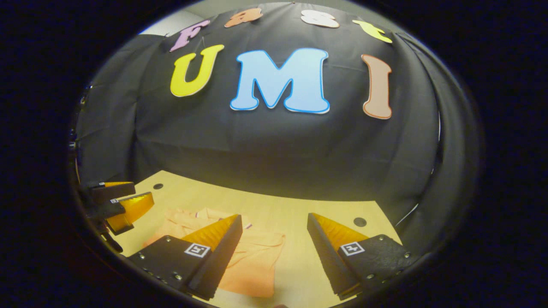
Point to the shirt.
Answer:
(252,261)

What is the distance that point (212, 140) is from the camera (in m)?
0.508

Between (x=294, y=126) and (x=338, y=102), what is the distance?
186 mm

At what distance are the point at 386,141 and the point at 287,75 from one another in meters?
0.462

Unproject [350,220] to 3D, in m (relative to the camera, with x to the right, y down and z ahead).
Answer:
(0.263, 0.248, 0.377)

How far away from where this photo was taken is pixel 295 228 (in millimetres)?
363

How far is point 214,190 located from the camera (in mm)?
520

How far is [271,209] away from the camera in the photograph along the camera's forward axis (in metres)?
0.447

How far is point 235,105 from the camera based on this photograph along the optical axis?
0.459 meters

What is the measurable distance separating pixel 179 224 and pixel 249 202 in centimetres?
27.4

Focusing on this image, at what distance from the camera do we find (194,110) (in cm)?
48.7

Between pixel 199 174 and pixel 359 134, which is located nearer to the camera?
pixel 359 134

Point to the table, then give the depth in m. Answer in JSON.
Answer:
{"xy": [291, 214], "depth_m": 0.427}

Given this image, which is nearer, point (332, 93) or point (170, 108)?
point (332, 93)

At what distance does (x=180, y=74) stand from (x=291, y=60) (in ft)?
1.805

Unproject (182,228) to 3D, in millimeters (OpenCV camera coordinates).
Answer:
(-272, 237, 284)

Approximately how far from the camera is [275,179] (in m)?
0.512

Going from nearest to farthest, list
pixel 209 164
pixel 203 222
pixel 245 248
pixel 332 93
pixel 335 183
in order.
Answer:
1. pixel 245 248
2. pixel 203 222
3. pixel 332 93
4. pixel 335 183
5. pixel 209 164

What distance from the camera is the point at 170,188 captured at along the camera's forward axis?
0.469m
